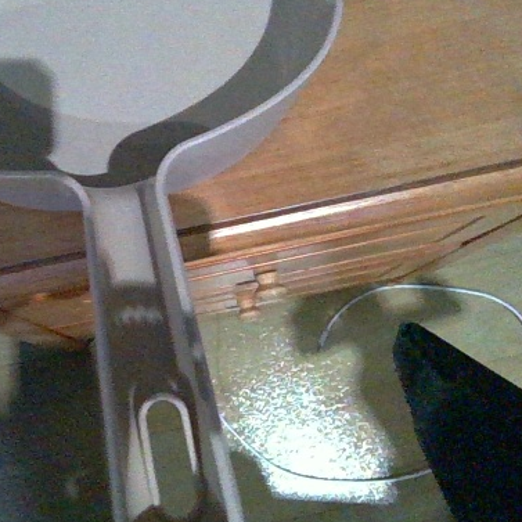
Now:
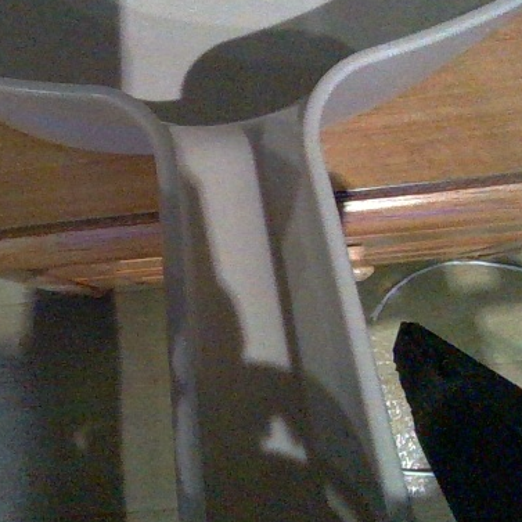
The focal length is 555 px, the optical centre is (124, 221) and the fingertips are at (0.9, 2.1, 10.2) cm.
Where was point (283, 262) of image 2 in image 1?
[156, 266]
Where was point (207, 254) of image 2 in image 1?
[111, 267]
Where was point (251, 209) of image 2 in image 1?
[138, 236]
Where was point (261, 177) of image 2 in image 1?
[144, 217]
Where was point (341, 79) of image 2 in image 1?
[175, 156]
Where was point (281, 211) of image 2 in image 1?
[155, 237]
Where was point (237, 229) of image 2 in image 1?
[131, 248]
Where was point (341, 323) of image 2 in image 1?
[178, 297]
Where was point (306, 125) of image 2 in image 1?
[156, 187]
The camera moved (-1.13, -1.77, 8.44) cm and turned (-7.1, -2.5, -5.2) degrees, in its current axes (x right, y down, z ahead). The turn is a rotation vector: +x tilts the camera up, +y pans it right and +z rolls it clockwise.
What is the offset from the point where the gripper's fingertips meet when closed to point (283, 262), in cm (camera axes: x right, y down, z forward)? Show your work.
Match in image 1: (156, 266)
Lens distortion: small
With the camera's turn undone = (156, 266) rotated by (7.1, 2.5, 5.2) degrees = (179, 201)
Disparity in x = 179 - 283 = -104 px
Pixels from centre = 179 - 124 = 55 px
Depth = (focal length * move right - pixels from centre * move ahead) / disparity = (555 * (-1.13) - 55 * 8.44) / (-104) = (-627.15 - 464.2) / (-104) = -1091.35 / (-104) = 10.5 cm
Right of the camera = (x - centre x) * depth / focal length = (283 - 124) * 10.5 / 555 = 3.0 cm
Down from the camera = (y - centre y) * depth / focal length = (262 - 221) * 10.5 / 555 = 0.8 cm
From the fingertips = (right, down, depth) - fingertips = (3.0, 0.8, 10.5) - (0.9, 2.1, 10.2) = (2.1, -1.3, 0.3) cm
Is that point where the fingertips would close? maybe
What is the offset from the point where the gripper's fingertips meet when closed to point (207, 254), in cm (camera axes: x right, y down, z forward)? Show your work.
Match in image 1: (111, 267)
Lens distortion: small
With the camera's turn undone = (111, 267) rotated by (7.1, 2.5, 5.2) degrees = (134, 198)
Disparity in x = 134 - 207 = -73 px
Pixels from centre = 134 - 124 = 10 px
Depth = (focal length * move right - pixels from centre * move ahead) / disparity = (555 * (-1.13) - 10 * 8.44) / (-73) = (-627.15 - 84.4) / (-73) = -711.55 / (-73) = 9.7 cm
Right of the camera = (x - centre x) * depth / focal length = (207 - 124) * 9.7 / 555 = 1.5 cm
Down from the camera = (y - centre y) * depth / focal length = (254 - 221) * 9.7 / 555 = 0.6 cm
From the fingertips = (right, down, depth) - fingertips = (1.5, 0.6, 9.7) - (0.9, 2.1, 10.2) = (0.6, -1.5, -0.5) cm
Is that point where the fingertips would close? maybe
